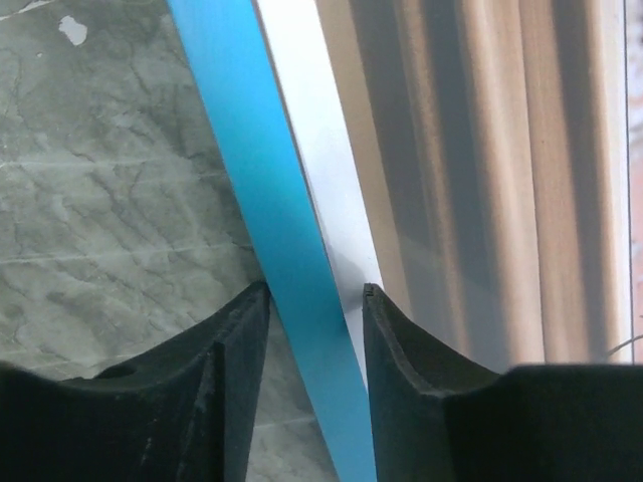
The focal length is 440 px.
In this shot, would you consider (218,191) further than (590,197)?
No

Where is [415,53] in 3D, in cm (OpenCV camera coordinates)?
(3.2, -6.3, 14.6)

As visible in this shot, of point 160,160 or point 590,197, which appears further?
point 590,197

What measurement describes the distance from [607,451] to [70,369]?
15.3cm

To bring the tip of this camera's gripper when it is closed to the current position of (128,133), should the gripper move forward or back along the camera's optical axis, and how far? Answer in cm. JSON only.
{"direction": "back", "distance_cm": 2.0}

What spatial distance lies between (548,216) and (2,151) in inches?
7.54

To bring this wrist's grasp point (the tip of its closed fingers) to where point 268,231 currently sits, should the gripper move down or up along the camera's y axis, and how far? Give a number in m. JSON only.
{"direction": "up", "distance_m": 0.021}

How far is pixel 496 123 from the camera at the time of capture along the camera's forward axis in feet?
0.518

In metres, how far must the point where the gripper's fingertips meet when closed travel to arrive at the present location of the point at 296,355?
0.022

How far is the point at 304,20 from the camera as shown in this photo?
0.439 ft

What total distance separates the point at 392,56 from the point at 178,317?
113 millimetres

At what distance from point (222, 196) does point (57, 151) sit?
48 mm

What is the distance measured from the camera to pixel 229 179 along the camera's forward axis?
0.141m

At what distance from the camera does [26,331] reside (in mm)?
135

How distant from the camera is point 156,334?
0.147m

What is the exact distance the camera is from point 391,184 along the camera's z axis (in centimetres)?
15.6

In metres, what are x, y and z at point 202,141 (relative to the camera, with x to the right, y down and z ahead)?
(-0.037, -0.031, 0.136)

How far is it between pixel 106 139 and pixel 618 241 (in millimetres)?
206

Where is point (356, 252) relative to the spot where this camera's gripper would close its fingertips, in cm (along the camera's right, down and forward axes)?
(1.5, -1.4, 0.7)

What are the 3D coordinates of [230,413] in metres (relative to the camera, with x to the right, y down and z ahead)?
(-0.020, 0.037, 0.094)

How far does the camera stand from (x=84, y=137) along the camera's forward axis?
0.415 ft

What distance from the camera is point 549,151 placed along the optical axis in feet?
0.547

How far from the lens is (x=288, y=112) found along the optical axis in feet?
0.452

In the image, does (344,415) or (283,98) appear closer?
(283,98)
